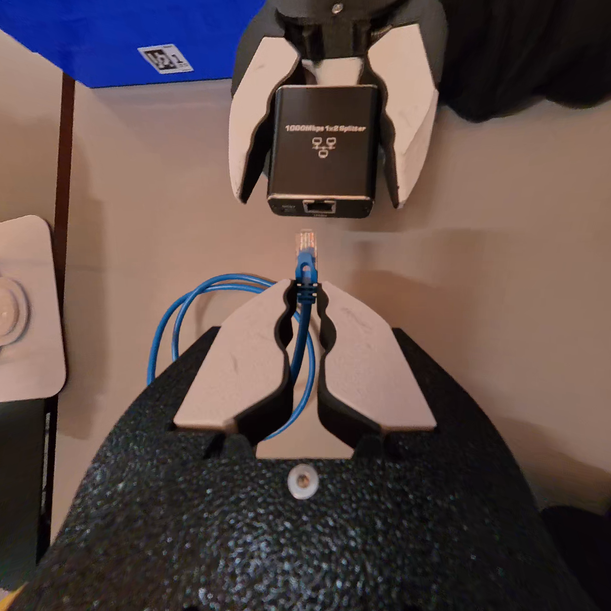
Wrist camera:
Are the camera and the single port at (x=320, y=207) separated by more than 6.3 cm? yes
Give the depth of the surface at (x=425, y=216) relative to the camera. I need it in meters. roughly 0.240 m
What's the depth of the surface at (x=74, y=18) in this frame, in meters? roughly 0.219 m
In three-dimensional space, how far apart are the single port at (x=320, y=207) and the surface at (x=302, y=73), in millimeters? roughly 80 mm
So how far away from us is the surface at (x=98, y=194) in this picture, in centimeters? roughly 30.8 cm
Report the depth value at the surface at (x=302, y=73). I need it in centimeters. roughly 14.2 cm
